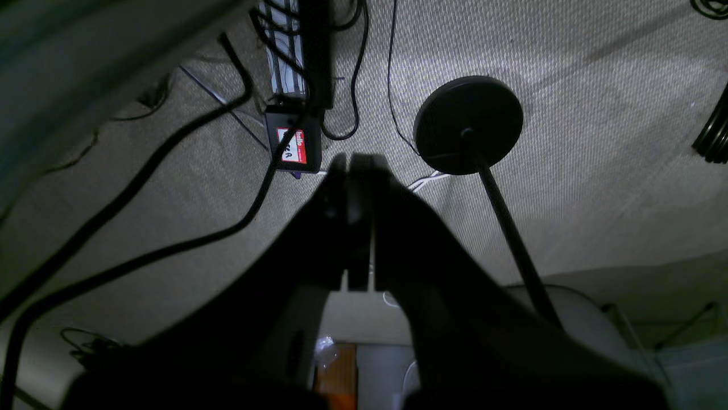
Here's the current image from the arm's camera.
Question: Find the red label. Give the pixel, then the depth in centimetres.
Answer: (294, 147), 63 centimeters

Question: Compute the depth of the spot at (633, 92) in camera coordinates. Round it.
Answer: 61 centimeters

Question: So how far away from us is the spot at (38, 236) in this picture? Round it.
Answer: 95 centimeters

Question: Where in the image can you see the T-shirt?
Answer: This photo doesn't show any T-shirt.

